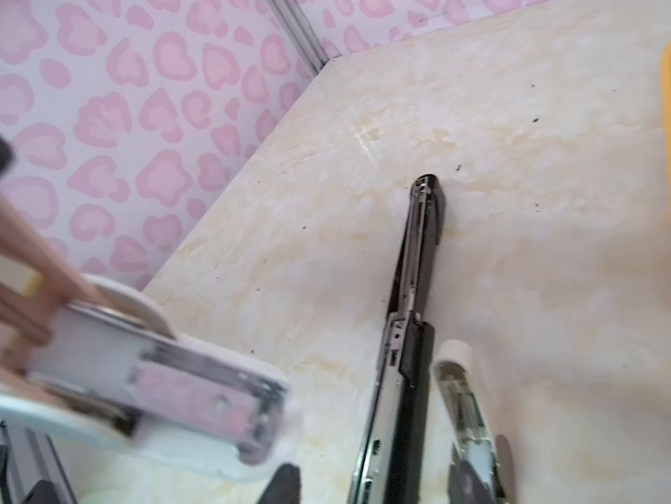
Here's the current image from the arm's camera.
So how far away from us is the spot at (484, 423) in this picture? ~21.2 centimeters.
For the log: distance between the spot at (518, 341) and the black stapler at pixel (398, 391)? ~8.5 centimeters.
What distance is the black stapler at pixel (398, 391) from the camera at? ~26.9 centimeters.
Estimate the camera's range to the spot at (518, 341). ~26.6 centimeters.
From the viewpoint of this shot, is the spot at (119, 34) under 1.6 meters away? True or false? True.
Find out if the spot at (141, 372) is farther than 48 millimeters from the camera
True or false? True.
